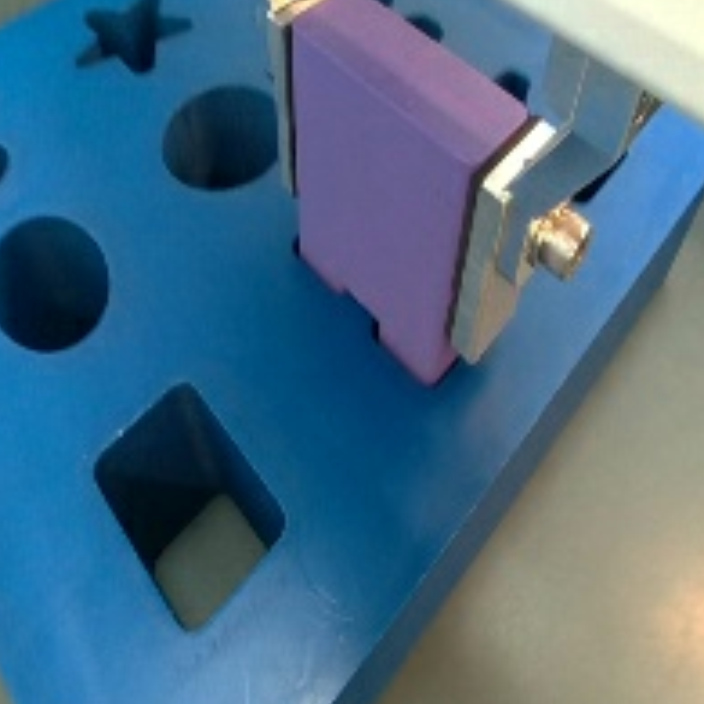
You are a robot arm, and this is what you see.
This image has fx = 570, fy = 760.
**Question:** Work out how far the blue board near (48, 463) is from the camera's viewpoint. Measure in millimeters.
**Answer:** 135 mm

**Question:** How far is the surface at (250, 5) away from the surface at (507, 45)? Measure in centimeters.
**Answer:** 10.2 cm

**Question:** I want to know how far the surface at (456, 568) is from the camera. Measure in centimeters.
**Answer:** 15.0 cm

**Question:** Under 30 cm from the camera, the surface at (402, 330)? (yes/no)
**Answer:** yes

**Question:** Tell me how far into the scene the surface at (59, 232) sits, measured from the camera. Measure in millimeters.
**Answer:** 177 mm

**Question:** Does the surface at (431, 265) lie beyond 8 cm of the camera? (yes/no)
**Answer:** yes

